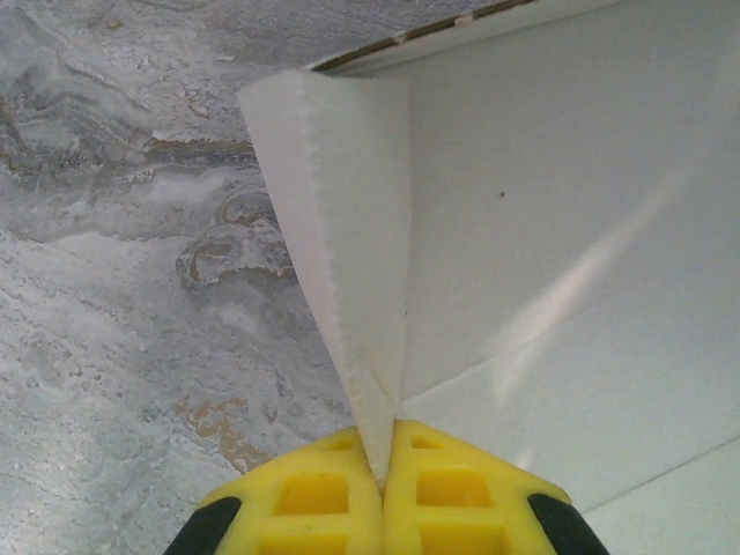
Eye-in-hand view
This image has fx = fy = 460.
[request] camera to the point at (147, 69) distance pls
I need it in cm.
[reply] approx. 22 centimeters
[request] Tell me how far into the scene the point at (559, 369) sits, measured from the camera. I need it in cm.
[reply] approx. 15 centimeters
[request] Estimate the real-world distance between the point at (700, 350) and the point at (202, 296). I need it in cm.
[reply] approx. 18 centimeters
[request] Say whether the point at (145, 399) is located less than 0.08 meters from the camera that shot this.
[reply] no
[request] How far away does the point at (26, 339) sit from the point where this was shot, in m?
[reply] approx. 0.19 meters
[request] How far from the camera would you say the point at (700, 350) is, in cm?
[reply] approx. 15 centimeters
